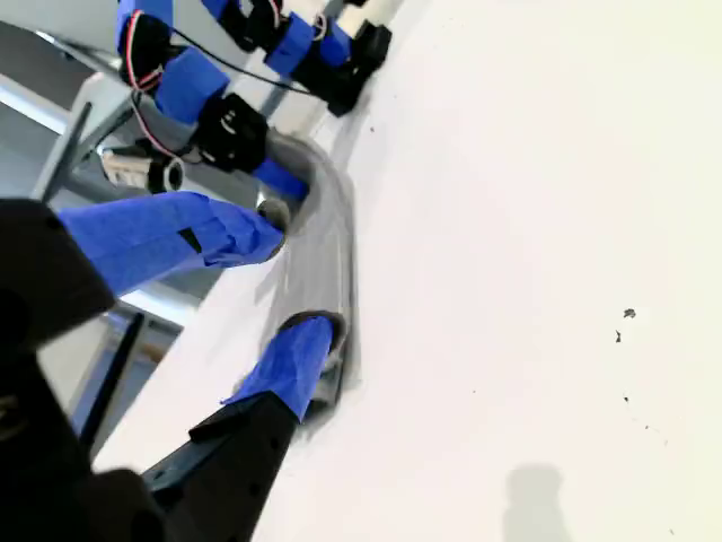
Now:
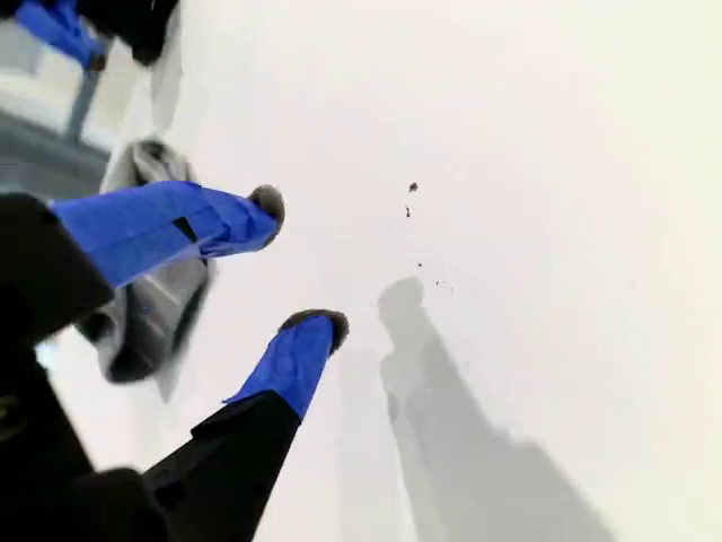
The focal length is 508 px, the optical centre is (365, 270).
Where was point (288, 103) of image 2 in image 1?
[490, 184]
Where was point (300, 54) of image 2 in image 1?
[513, 140]
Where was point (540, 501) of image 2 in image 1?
out of view
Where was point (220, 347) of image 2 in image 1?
[368, 395]
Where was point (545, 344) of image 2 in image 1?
out of view
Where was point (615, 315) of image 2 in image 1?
out of view
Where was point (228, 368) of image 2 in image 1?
[373, 420]
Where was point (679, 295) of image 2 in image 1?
out of view
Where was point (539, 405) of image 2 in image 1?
out of view
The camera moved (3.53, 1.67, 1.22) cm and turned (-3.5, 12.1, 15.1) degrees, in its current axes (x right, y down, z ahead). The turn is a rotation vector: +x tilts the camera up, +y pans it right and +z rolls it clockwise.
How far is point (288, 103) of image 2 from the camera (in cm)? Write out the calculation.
Match in image 1: (490, 184)
Lens distortion: small
Without the rotation = (490, 184) rotated by (3.5, -12.1, -15.1) degrees = (352, 139)
Shift in x = 352 - 288 = 64 px
Pixels from centre = 352 - 365 = -13 px
Depth = (focal length · move right - pixels from centre · move ahead) / shift = (508 · 3.53 - (-13) · 1.22) / 64 = (1793.24 - (-15.86)) / 64 = 1809.1 / 64 = 28.3 cm
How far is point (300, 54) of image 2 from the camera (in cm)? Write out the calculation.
Match in image 1: (513, 140)
Lens distortion: small
Without the rotation = (513, 140) rotated by (3.5, -12.1, -15.1) degrees = (363, 91)
Shift in x = 363 - 300 = 63 px
Pixels from centre = 363 - 365 = -2 px
Depth = (focal length · move right - pixels from centre · move ahead) / shift = (508 · 3.53 - (-2) · 1.22) / 63 = (1793.24 - (-2.44)) / 63 = 1795.68 / 63 = 28.5 cm
